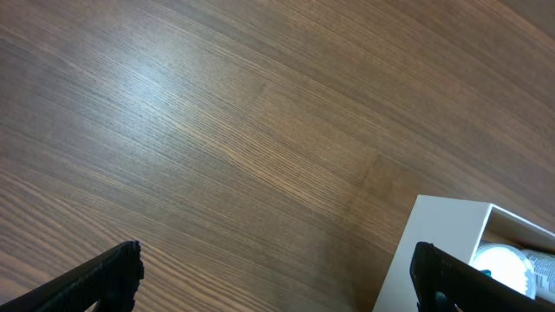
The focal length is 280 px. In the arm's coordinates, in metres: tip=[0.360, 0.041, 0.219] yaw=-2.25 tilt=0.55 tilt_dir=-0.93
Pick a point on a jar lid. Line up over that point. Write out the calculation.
Jar lid: pixel (502, 265)
Going straight down, the gripper lands at: (246, 201)
Error right in the picture ≈ 0.246 m
Error up in the picture ≈ -0.056 m
Picture right, in the arm's axes = (cos(yaw), sin(yaw)) = (cos(-2.25), sin(-2.25)) = (-0.628, -0.778)
Picture up, in the arm's axes = (-sin(yaw), cos(yaw)) = (0.778, -0.628)
Move = error right · picture right + error up · picture up = 0.246 · (-0.628, -0.778) + (-0.056) · (0.778, -0.628) = (-0.198, -0.156) m
New position = tip + move = (0.360, 0.041) + (-0.198, -0.156) = (0.162, -0.115) m
Length of the move = √((-0.198)² + (-0.156)²) = 0.252 m
Already lined up (within 0.02 m)? 0.252 ≥ 0.02, so no
